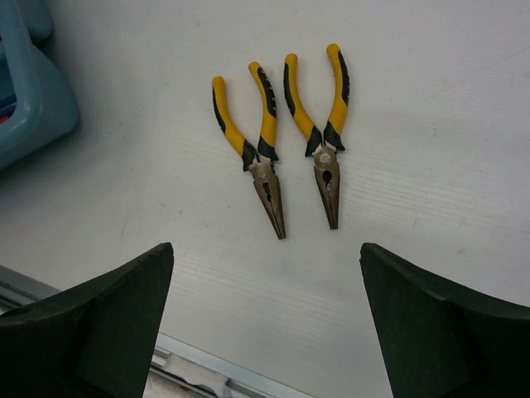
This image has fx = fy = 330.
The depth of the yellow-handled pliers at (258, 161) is 29cm.
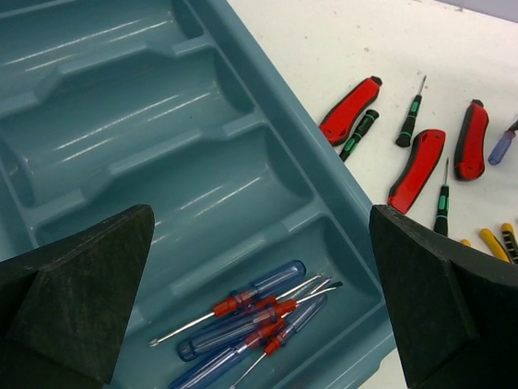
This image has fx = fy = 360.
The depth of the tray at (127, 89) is 40cm.
